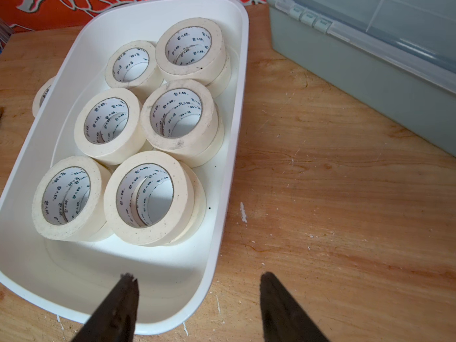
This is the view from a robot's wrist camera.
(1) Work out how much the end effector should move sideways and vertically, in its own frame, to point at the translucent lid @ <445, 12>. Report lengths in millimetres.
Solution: It's 221 millimetres to the right and 109 millimetres up in the gripper's frame.
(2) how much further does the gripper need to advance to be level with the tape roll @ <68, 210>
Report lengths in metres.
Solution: 0.224 metres forward.
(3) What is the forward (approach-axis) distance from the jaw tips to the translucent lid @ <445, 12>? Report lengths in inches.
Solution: 6.7 inches forward.
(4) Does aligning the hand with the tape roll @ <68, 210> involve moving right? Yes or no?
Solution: no
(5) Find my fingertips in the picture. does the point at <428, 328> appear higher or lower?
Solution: In the picture, the point at <428, 328> appears lower than the fingertips.
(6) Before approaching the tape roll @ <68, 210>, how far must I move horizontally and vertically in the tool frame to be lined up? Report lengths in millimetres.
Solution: In the end effector's frame, pointing the fingers straight at the tape roll @ <68, 210> calls for a shift of 211 millimetres to the left and 142 millimetres down.
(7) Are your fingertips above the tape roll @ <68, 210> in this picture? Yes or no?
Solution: No.
